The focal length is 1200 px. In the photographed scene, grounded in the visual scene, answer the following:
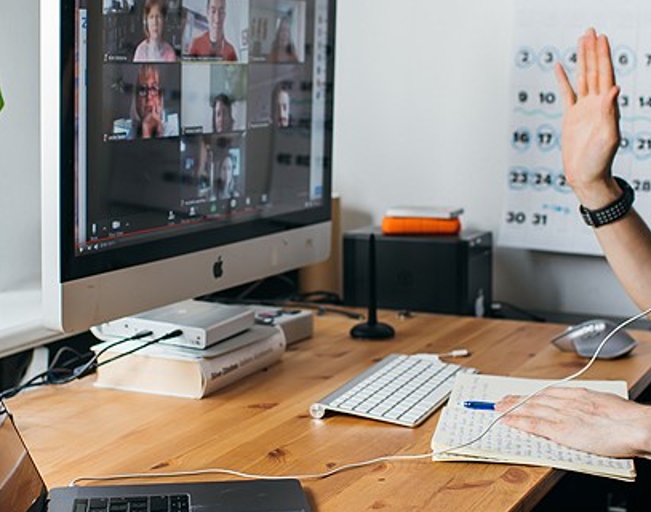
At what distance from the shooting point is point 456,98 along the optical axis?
2.48 metres

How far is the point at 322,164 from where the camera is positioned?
6.61 feet

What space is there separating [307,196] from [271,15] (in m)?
0.32

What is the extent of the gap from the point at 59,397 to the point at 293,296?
31.1 inches

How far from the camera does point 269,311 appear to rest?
2026 millimetres

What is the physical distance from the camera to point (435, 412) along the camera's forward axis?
1.59 metres

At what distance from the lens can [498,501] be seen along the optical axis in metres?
1.28

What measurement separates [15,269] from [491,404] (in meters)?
0.98

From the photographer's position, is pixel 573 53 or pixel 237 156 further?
pixel 573 53

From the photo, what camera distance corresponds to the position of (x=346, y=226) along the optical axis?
2672 mm

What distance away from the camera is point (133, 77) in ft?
5.11

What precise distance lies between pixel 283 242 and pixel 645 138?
792 millimetres

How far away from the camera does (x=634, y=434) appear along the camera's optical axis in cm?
136

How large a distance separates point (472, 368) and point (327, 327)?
0.39 m

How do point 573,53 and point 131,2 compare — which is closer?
point 131,2

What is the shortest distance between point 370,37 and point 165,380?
1.10 m

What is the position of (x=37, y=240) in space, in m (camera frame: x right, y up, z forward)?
(-0.52, 0.03, 2.20)

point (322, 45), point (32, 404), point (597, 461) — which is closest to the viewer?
point (597, 461)

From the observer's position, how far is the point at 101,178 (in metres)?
1.53

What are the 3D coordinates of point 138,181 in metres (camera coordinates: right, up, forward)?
(-0.25, 0.10, 1.59)

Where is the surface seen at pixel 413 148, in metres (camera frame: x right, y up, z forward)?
(0.19, 0.23, 2.55)

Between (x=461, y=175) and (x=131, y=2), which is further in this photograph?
(x=461, y=175)

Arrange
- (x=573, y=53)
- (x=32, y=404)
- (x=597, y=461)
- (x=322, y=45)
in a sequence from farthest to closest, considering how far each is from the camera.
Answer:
1. (x=573, y=53)
2. (x=322, y=45)
3. (x=32, y=404)
4. (x=597, y=461)
